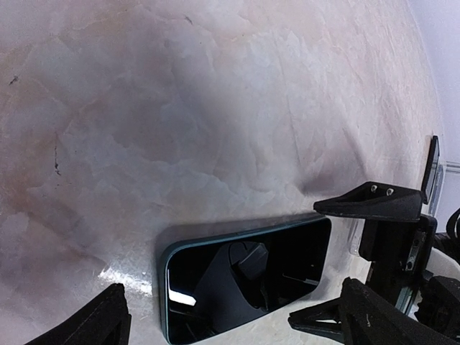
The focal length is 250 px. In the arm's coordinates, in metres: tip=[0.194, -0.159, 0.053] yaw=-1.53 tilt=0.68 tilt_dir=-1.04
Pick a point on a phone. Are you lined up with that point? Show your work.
Phone: pixel (223, 282)
Where the gripper would land if lowered vertically: (190, 262)
Error right in the picture ≈ 0.020 m
Error up in the picture ≈ -0.020 m
Picture right, in the arm's axes = (cos(yaw), sin(yaw)) = (cos(-1.53), sin(-1.53)) = (0.041, -0.999)
Picture up, in the arm's axes = (-sin(yaw), cos(yaw)) = (0.999, 0.041)
Move = error right × picture right + error up × picture up = 0.020 × (0.041, -0.999) + (-0.020) × (0.999, 0.041) = (-0.019, -0.021) m
Goal = tip + move = (0.194, -0.159) + (-0.019, -0.021) = (0.175, -0.180) m
Length of the move = √((-0.019)² + (-0.021)²) = 0.028 m
Lined up (within 0.02 m)? 0.028 ≥ 0.02, so no
